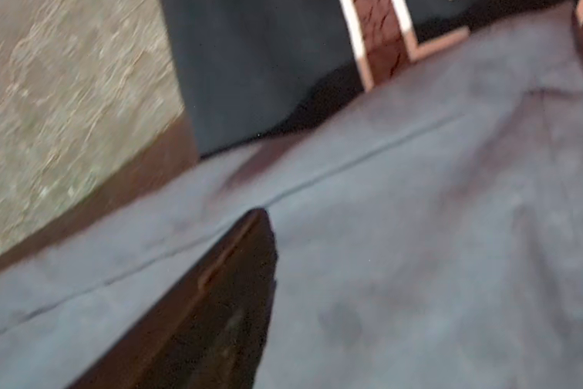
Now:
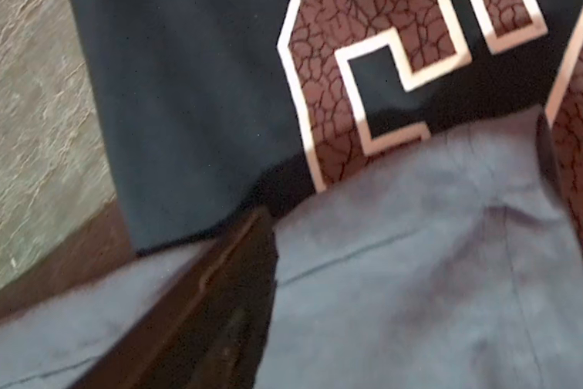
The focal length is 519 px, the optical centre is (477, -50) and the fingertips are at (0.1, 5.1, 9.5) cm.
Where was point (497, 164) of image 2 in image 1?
[536, 48]
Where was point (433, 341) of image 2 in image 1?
[478, 209]
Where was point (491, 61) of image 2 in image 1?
out of view
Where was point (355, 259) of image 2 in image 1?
[406, 144]
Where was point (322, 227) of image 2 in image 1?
[378, 113]
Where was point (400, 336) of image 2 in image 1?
[447, 208]
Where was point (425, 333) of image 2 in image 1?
[470, 202]
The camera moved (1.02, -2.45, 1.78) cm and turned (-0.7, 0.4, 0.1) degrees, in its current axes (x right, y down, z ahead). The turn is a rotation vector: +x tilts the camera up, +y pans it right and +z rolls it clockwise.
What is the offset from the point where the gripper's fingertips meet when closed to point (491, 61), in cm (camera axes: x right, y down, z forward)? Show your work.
Match in image 1: out of view, so can't triangulate
Depth by eye ≈ 14.5 cm
Right of the camera ≈ 0.4 cm
Down from the camera ≈ 2.9 cm
Offset = (right, down, depth) - fingertips = (0.4, 2.9, 14.5) - (0.1, 5.1, 9.5) = (0.3, -2.2, 5.0) cm
Between the fingers? no
